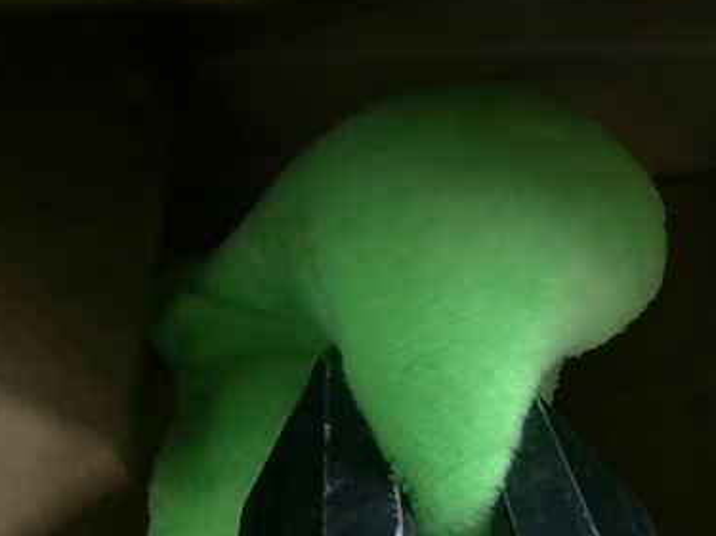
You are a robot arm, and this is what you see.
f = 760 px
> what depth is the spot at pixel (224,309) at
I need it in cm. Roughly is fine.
10
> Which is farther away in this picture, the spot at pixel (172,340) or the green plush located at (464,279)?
spot at pixel (172,340)
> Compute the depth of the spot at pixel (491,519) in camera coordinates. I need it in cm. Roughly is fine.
7
